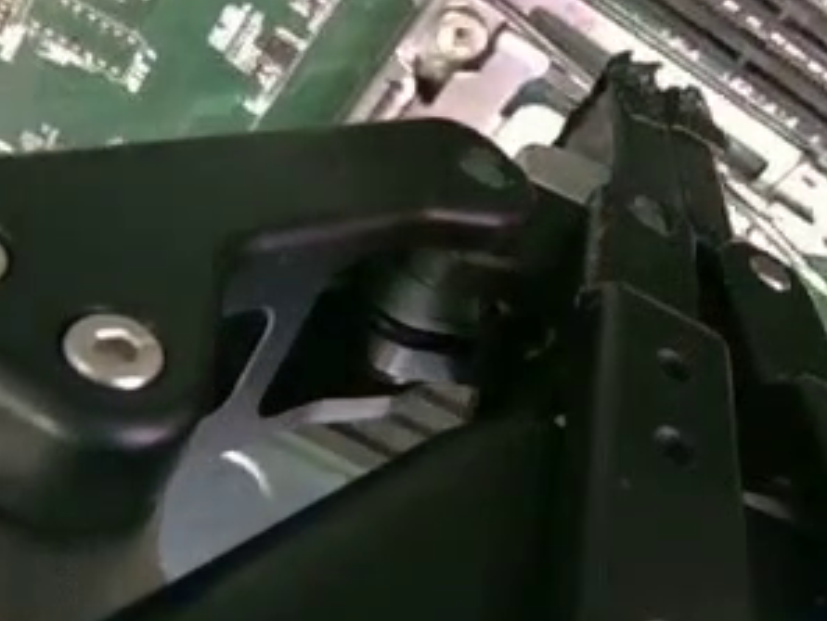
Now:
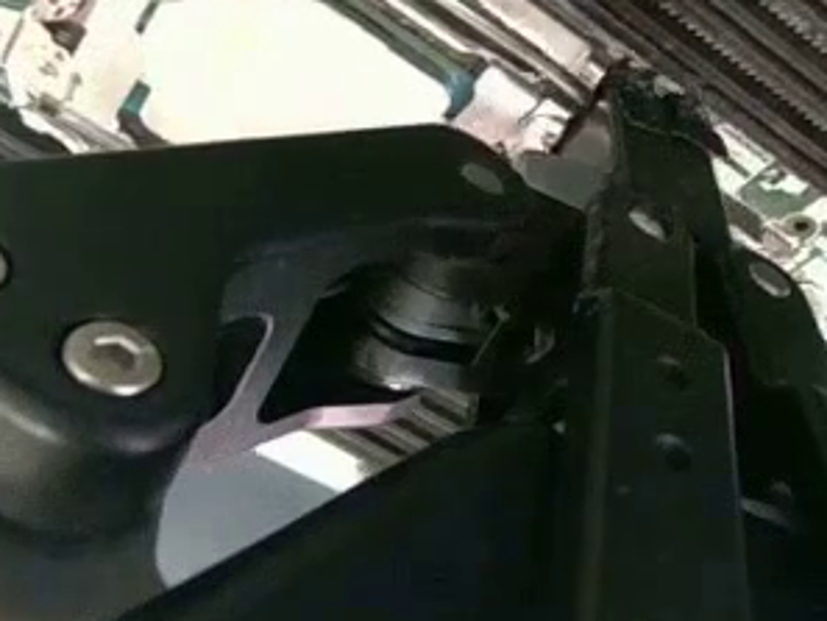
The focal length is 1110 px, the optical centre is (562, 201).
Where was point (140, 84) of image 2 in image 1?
hidden
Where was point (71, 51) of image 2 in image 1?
hidden
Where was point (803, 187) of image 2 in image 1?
out of view
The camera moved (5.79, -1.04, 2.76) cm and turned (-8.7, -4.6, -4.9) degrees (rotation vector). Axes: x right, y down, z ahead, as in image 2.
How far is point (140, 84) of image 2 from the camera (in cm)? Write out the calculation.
Match in image 1: hidden, so can't triangulate
Depth ~ 17.7 cm
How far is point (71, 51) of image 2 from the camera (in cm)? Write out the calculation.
Match in image 1: hidden, so can't triangulate
Depth ~ 17.6 cm
